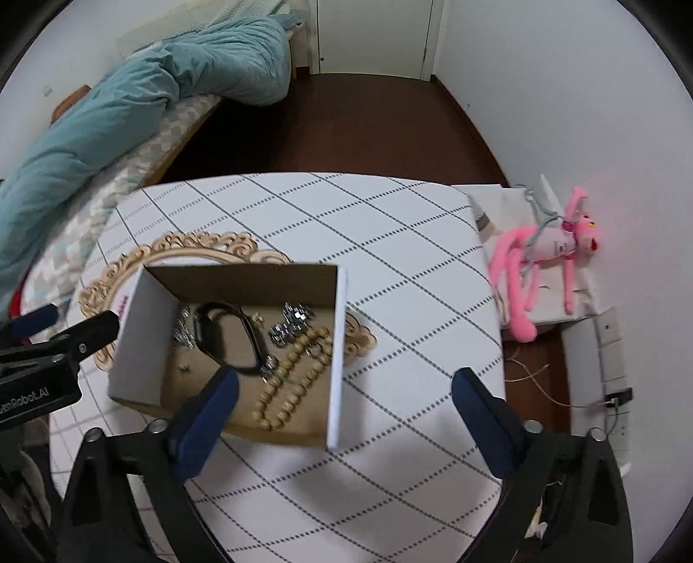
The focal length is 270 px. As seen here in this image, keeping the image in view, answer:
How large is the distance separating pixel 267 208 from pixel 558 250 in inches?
25.87

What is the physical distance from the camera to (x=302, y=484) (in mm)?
177

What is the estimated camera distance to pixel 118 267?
265mm

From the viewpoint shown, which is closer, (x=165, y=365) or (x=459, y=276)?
(x=165, y=365)

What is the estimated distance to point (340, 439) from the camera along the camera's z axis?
19.5cm

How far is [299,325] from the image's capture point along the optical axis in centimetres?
22.7

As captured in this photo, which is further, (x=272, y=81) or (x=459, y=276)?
(x=272, y=81)

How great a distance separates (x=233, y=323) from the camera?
23.4 centimetres

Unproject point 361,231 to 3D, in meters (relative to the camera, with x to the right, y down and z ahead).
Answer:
(0.018, -0.069, 0.284)

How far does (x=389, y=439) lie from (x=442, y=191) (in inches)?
11.71

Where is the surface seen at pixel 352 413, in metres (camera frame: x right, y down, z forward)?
(0.006, 0.098, 0.205)

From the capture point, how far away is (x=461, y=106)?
3.893 ft

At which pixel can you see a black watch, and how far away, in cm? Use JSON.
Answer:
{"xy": [225, 338], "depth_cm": 22.8}

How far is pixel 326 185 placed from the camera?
1.035 ft

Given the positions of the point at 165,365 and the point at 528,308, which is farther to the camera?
the point at 528,308

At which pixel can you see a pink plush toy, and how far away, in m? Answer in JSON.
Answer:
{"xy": [550, 256], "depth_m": 0.522}

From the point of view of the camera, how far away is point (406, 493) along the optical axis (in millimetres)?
173

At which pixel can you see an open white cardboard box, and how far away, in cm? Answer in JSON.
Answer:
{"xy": [335, 354], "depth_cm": 15.5}

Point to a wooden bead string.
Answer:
[290,381]

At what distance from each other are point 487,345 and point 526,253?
46.3 centimetres

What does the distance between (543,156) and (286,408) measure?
975 millimetres
